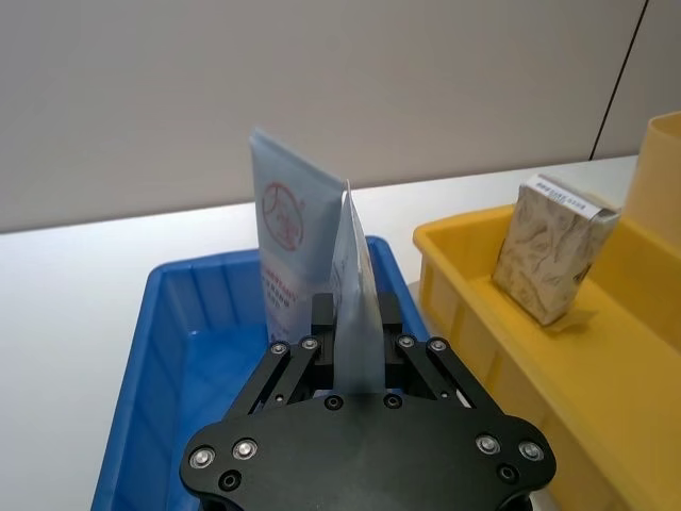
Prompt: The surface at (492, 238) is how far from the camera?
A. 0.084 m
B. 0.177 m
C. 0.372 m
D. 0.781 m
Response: C. 0.372 m

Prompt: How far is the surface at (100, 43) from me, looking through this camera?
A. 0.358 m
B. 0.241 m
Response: A. 0.358 m

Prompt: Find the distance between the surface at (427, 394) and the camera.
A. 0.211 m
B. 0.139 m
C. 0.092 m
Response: B. 0.139 m

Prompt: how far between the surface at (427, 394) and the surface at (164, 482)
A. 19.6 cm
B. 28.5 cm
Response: A. 19.6 cm

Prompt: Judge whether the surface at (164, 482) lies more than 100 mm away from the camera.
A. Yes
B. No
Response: A. Yes

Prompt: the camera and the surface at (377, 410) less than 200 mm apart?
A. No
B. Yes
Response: B. Yes

